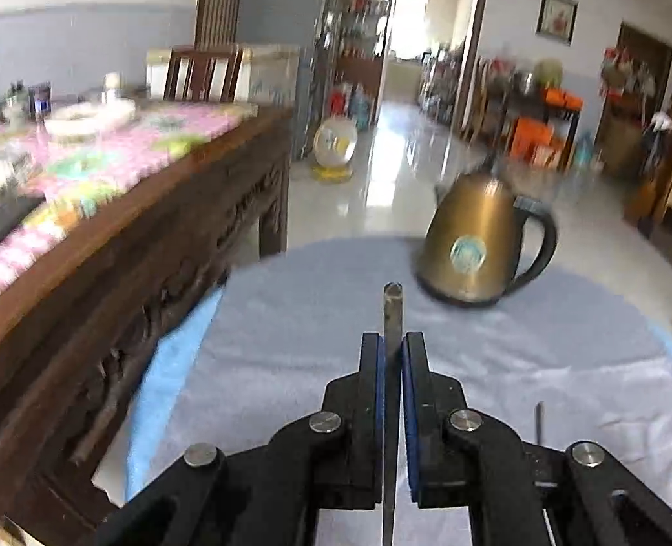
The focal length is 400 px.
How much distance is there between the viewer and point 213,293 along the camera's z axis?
614 millimetres

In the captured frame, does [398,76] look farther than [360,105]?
Yes

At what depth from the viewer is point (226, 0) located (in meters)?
2.274

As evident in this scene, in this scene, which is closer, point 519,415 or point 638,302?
point 519,415

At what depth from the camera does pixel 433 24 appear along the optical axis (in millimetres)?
4006

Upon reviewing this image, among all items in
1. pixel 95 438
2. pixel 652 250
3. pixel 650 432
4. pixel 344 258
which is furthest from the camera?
pixel 652 250

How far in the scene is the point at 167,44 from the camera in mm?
1824

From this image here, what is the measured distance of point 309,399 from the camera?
45.4 centimetres

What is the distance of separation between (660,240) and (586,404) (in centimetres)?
287.7

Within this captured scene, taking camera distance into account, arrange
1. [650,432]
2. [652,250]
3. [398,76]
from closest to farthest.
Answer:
[650,432] < [652,250] < [398,76]

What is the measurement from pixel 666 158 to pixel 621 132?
1.874 metres

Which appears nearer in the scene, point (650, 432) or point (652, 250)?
point (650, 432)

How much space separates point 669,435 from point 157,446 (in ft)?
2.132

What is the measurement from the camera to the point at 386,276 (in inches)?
27.01

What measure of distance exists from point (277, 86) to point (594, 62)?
4103 mm

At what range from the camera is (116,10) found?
1.302 meters

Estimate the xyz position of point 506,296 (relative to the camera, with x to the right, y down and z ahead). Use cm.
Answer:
(30.1, 4.6, 65.7)

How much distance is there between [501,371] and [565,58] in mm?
4841

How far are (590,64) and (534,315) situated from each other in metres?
4.821

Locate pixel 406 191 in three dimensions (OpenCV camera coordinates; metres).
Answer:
(0.484, -0.566, 2.692)

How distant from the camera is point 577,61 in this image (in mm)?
3646

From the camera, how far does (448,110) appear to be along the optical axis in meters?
4.552

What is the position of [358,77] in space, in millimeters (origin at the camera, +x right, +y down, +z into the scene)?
(219, -2302, 4278)
